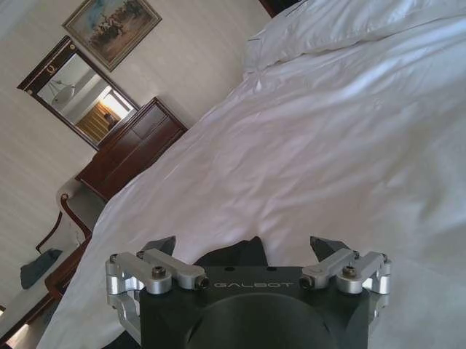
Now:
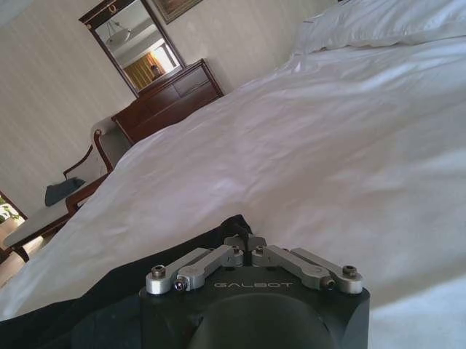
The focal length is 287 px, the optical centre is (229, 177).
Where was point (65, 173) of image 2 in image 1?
[38, 248]
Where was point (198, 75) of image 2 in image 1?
[154, 113]
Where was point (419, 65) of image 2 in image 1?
[402, 58]
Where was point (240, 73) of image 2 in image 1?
[195, 102]
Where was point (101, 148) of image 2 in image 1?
[72, 212]
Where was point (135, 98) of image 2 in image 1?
[95, 152]
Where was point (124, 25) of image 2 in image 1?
[66, 82]
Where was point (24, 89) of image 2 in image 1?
out of view
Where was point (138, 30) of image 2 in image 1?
[82, 83]
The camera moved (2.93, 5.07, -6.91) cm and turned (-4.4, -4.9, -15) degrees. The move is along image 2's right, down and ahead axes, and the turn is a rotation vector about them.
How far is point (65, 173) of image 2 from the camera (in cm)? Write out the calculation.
Same point in image 1: (38, 248)
Lens distortion: small
With the camera's turn undone = (38, 248) rotated by (4.4, 4.9, 15) degrees = (65, 177)
Disparity in y = 177 - 173 = 4 px, too small to triangulate
Depth ≈ 368.2 cm
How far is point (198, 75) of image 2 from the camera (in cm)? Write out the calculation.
Same point in image 1: (154, 113)
Lens distortion: small
With the camera's turn undone = (154, 113) rotated by (4.4, 4.9, 15) degrees = (200, 77)
Disparity in x = 200 - 198 = 2 px, too small to triangulate
Depth ≈ 288.9 cm
